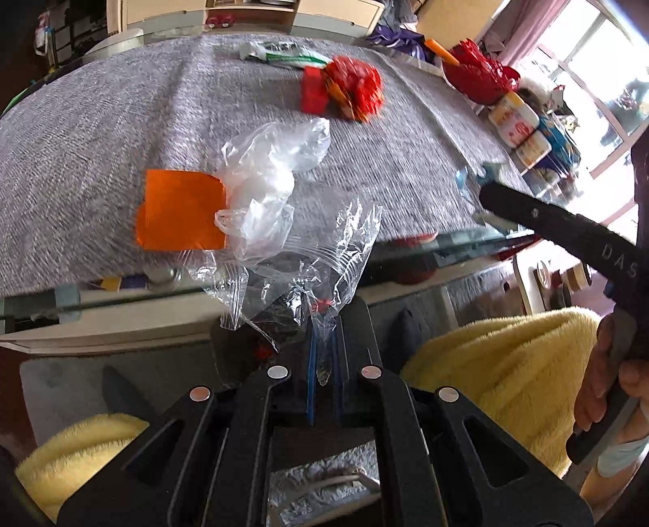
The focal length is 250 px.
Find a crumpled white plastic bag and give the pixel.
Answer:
[268, 178]

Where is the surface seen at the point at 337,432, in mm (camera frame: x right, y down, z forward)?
(14, 203, 246)

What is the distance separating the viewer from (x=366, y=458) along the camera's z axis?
42.9 cm

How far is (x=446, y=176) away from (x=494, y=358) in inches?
10.51

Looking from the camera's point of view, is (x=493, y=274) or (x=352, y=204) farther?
(x=493, y=274)

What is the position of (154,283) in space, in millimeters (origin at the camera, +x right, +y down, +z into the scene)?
(-203, 27, 246)

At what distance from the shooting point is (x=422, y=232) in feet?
0.594

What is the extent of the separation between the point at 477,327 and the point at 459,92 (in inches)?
20.87

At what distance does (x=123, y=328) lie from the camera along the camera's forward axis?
21.7cm

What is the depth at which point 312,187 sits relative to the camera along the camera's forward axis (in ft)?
0.544

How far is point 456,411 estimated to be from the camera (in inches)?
2.10

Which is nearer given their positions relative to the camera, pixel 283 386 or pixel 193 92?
pixel 283 386

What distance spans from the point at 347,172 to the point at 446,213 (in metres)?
0.096

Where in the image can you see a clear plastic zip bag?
(321, 260)

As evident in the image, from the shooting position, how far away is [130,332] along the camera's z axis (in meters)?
0.225

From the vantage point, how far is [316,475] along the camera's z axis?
38.5 cm

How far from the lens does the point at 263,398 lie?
6.2cm

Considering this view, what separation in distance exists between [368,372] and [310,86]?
0.230 metres

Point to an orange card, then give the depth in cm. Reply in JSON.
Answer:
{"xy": [181, 209], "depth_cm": 9.3}

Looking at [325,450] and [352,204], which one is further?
[325,450]
